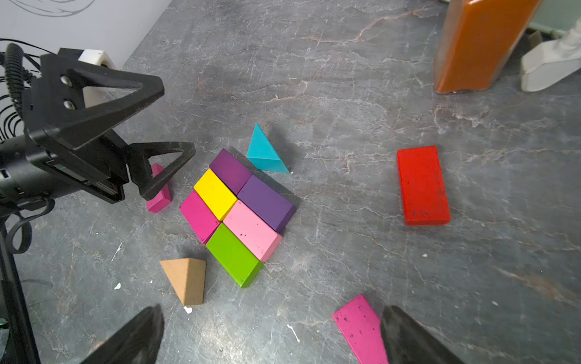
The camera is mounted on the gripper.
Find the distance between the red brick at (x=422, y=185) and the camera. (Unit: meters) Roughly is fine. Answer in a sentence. The distance between the lens and the red brick at (x=422, y=185) is 0.20 metres.
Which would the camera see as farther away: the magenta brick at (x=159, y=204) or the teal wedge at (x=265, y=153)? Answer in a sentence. Ranking the magenta brick at (x=159, y=204) and the teal wedge at (x=265, y=153) by depth, the farther comes out as the magenta brick.
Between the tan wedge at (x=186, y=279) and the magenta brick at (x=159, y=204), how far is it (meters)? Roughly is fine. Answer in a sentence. distance from the magenta brick at (x=159, y=204) to the tan wedge at (x=186, y=279) is roughly 0.12 metres
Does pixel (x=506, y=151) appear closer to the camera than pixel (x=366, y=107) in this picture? Yes.
